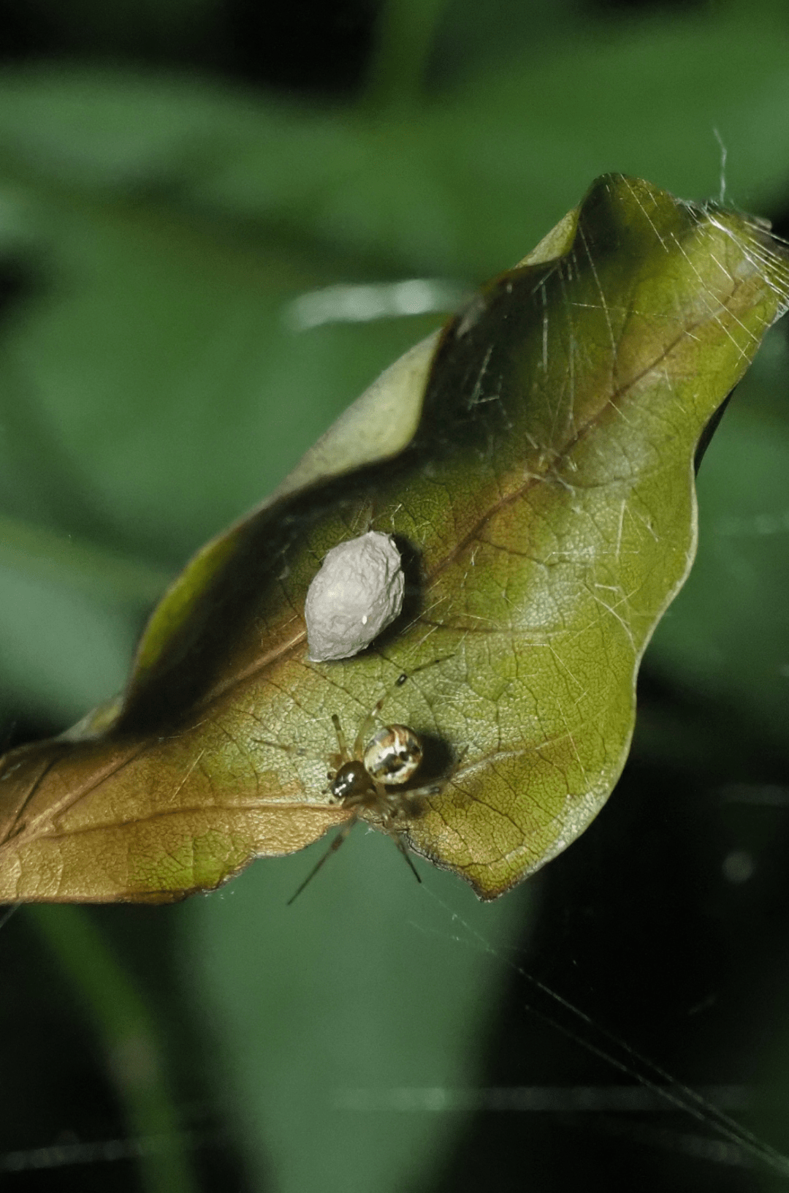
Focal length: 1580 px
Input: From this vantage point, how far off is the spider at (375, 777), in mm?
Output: 65 mm, roughly.
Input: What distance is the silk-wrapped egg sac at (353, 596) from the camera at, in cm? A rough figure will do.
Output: It's 6 cm away.
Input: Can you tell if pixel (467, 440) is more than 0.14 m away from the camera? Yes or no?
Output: no
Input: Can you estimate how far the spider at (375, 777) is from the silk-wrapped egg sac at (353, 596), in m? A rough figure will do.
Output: Looks like 0.01 m.
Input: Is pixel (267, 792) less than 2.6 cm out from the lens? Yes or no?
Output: no
